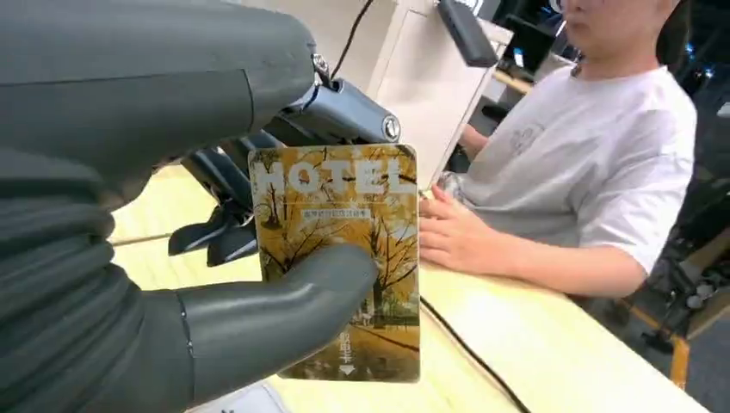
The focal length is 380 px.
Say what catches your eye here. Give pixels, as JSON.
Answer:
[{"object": "card", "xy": [334, 230]}]

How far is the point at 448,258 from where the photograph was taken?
423 millimetres

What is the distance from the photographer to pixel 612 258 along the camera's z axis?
45.2 centimetres

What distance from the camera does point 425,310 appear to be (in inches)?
14.32
